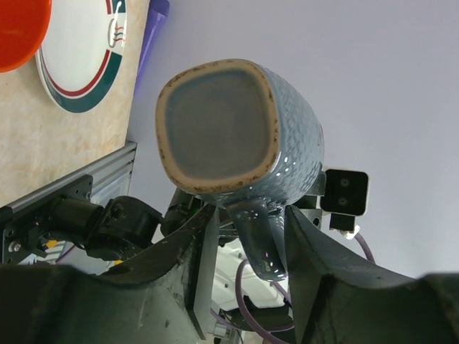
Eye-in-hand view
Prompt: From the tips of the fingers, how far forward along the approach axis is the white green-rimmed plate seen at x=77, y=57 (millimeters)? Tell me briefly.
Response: Approx. 292 millimeters.

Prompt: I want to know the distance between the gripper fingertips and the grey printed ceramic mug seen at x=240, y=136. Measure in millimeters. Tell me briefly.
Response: 60 millimeters from the fingertips.

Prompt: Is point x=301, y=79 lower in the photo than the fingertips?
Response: No.

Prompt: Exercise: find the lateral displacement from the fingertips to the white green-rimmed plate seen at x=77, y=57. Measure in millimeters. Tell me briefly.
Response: Should be 225 millimeters left.

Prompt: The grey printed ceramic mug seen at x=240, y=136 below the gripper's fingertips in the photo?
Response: No.

